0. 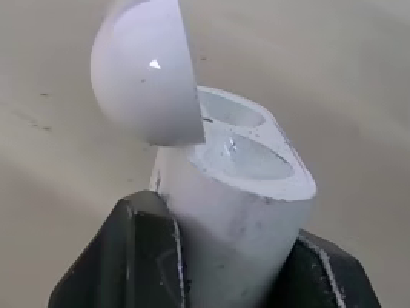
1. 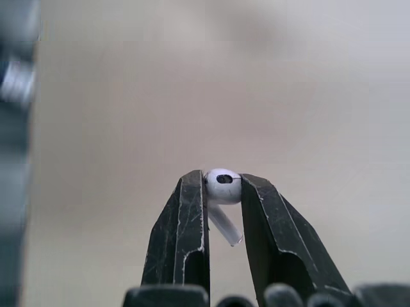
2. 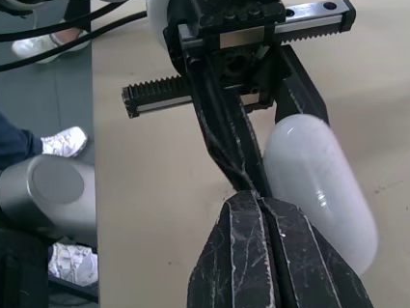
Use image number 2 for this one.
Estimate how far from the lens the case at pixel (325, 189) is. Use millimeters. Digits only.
98
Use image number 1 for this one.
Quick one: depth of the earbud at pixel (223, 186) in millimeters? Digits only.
89
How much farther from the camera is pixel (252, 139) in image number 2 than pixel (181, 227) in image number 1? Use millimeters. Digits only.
62
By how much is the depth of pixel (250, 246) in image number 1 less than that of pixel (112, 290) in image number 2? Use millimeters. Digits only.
124
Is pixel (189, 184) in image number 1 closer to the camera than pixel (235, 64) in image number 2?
Yes.
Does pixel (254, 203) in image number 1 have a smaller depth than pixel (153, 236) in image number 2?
Yes.
